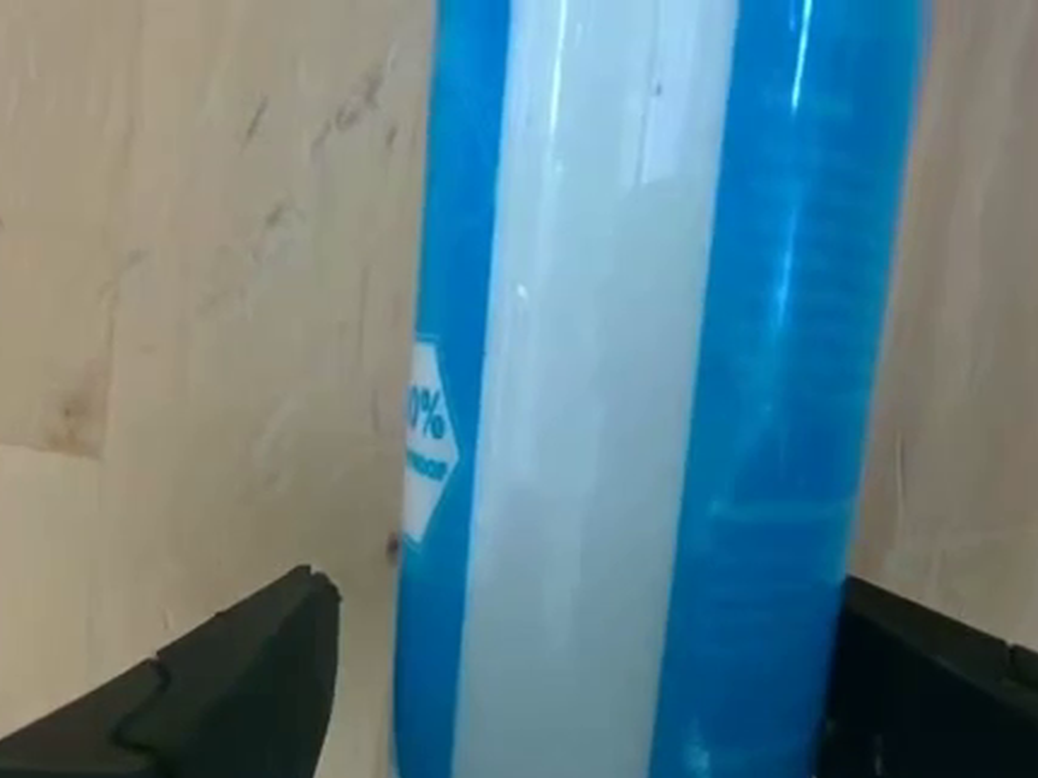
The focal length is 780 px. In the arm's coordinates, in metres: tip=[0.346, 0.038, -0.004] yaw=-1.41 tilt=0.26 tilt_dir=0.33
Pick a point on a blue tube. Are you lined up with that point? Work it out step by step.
Blue tube: at (656, 432)
Going straight down, the gripper lands at: (543, 577)
Error right in the image ~ 0.009 m
Error up in the image ~ 0.023 m
Image right, in the arm's axes = (cos(yaw), sin(yaw)) = (cos(-1.41), sin(-1.41)) = (0.160, -0.987)
Image up, in the arm's axes = (-sin(yaw), cos(yaw)) = (0.987, 0.160)
Move = error right * image right + error up * image up = 0.009 * (0.160, -0.987) + 0.023 * (0.987, 0.160) = (0.024, -0.005) m
New position = tip + move = (0.346, 0.038) + (0.024, -0.005) = (0.370, 0.033) m
Length of the move = sqrt(0.024**2 + (-0.005)**2) = 0.025 m
Lined up (within 0.02 m)? 0.025 >= 0.02, so no
